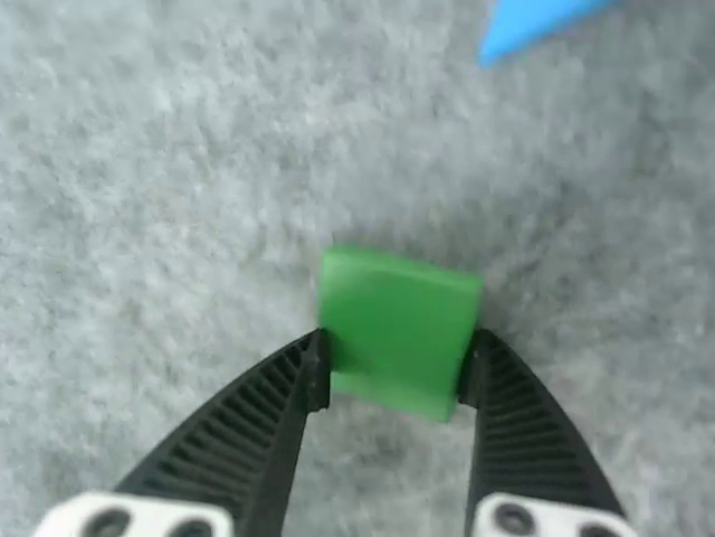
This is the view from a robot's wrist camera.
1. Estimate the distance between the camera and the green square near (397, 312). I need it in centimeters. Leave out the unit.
11.0
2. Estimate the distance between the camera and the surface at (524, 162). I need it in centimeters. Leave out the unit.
10.5
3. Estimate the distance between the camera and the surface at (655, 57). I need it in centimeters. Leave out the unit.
9.6
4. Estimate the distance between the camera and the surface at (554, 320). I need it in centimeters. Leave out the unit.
11.1
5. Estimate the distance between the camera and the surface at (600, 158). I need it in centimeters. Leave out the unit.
10.2
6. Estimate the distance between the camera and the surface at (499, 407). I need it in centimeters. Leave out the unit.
9.7
